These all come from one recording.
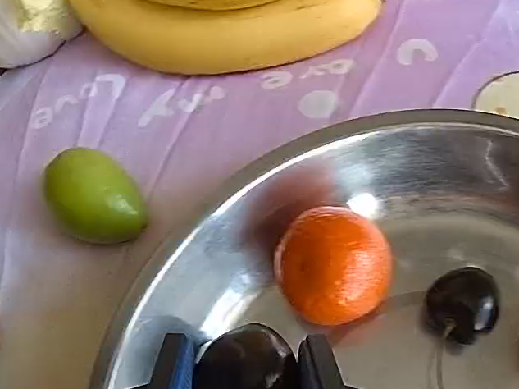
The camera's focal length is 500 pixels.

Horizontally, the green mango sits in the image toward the left.
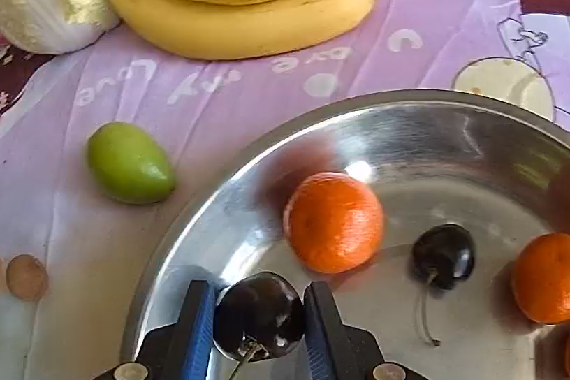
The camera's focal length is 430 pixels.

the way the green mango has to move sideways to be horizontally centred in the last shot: right.
